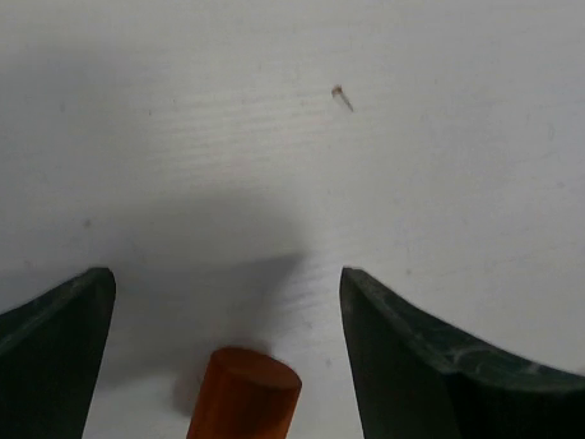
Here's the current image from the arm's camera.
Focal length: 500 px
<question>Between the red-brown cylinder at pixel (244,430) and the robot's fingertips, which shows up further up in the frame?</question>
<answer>The robot's fingertips.</answer>
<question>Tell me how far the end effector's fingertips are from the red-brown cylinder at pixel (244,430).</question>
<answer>44 mm.</answer>
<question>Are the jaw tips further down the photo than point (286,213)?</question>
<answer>Yes.</answer>
